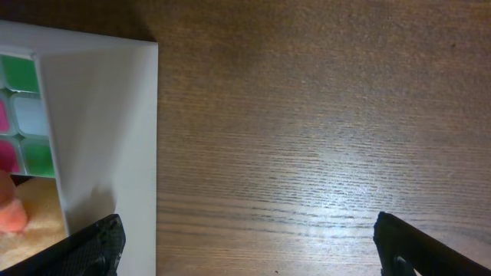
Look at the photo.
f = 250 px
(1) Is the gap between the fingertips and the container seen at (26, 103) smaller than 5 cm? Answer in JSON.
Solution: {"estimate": false}
